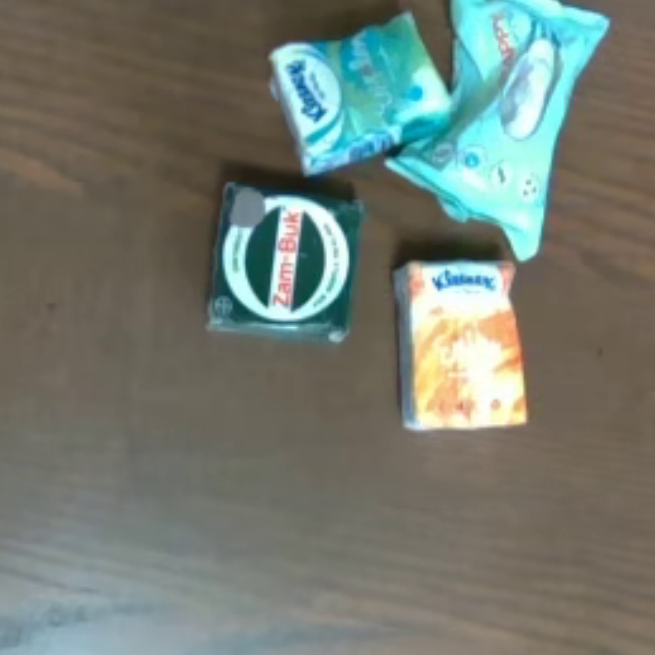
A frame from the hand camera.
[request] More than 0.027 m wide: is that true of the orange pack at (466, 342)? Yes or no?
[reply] yes
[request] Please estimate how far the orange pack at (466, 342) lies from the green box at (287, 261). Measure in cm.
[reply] 8.6 cm
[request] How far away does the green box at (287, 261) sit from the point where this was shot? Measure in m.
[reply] 0.361 m
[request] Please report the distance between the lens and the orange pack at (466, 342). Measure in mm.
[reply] 357 mm
